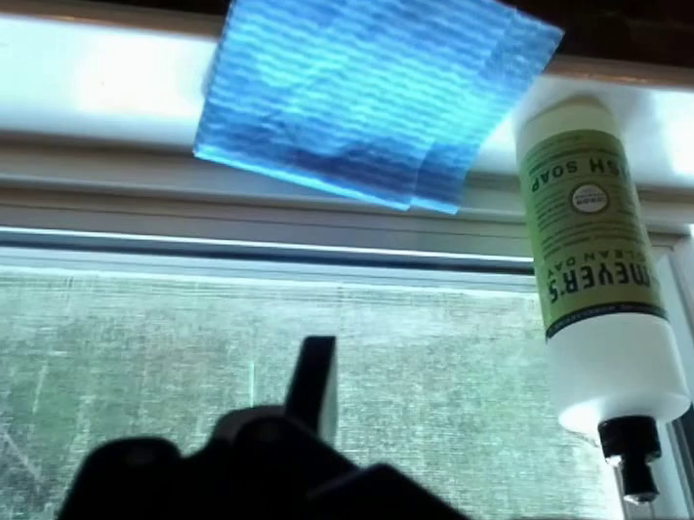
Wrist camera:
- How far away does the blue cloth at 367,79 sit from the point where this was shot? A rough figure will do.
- 379 mm
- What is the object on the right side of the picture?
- A bottle of dish soap
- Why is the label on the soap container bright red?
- The label is not red; it is green.
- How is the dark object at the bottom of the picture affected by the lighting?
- It is backlit by the window and appears mostly as a dark silhouette.
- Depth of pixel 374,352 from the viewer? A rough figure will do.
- 459 mm
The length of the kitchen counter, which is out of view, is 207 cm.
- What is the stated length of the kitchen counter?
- 207 cm
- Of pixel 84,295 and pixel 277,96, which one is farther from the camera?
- Pixel 84,295
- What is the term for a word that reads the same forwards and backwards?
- Such a word is called a palindrome.
